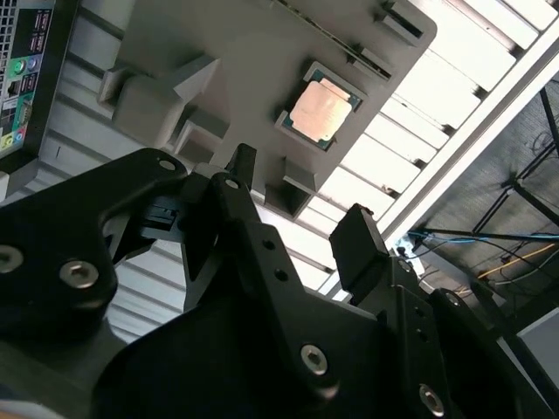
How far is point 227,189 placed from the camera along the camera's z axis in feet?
0.351

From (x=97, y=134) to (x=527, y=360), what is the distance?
55.11 inches

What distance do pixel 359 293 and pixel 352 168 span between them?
23.7 centimetres

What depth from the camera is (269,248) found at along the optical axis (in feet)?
0.290

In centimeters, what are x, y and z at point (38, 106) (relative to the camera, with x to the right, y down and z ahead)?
(-21.1, -8.9, 30.2)

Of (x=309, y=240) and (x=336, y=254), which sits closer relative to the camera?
(x=336, y=254)

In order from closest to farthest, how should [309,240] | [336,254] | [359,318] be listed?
[359,318] < [336,254] < [309,240]

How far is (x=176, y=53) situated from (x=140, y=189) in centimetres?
24.0

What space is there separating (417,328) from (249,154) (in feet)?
0.290

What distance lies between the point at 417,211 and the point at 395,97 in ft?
0.409

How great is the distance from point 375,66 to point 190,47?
152 millimetres

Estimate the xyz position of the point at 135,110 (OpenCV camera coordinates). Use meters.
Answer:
(-0.072, -0.049, 0.174)

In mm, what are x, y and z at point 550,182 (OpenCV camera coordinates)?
(993, -94, 1246)

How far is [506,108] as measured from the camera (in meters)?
0.309

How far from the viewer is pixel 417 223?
134.2cm

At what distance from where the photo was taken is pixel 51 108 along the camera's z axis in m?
0.304

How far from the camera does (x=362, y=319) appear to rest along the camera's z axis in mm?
88

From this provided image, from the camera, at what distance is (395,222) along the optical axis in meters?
0.375

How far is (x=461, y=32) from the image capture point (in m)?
0.282

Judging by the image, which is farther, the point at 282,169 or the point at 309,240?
the point at 309,240

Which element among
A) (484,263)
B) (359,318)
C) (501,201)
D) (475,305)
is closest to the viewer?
(359,318)

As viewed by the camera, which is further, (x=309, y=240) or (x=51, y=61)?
(x=309, y=240)

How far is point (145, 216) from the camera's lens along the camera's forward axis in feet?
0.322
